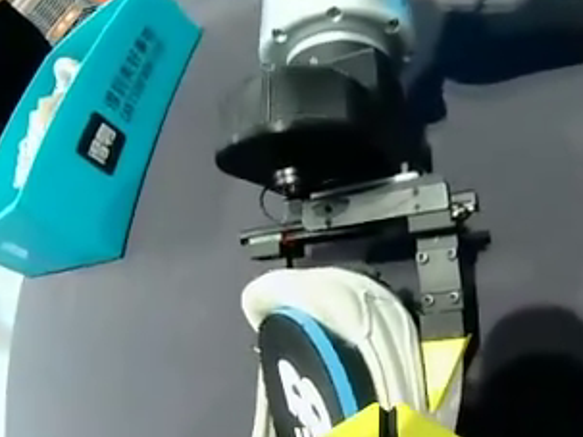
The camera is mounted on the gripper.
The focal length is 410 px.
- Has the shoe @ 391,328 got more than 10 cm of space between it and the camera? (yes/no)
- Yes
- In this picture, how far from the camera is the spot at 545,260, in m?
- Depth: 0.205 m.
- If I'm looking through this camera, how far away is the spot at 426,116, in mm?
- It's 296 mm away.
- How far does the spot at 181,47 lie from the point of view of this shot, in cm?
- Maybe 53.6 cm.
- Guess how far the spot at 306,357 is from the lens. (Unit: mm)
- Roughly 137 mm from the viewpoint.
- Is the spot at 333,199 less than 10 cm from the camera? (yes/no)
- No
